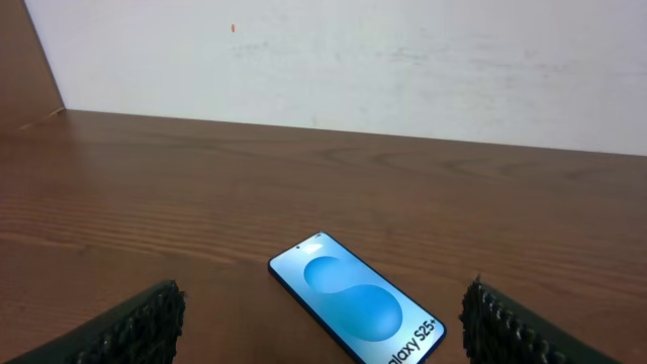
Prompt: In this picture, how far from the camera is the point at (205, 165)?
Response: 0.478 m

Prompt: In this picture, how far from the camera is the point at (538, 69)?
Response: 0.530 m

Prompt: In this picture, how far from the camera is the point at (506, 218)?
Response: 0.408 m

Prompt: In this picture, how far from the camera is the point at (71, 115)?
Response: 0.606 m

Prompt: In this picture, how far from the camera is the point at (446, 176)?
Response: 0.491 m

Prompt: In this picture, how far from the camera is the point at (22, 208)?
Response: 0.374 m

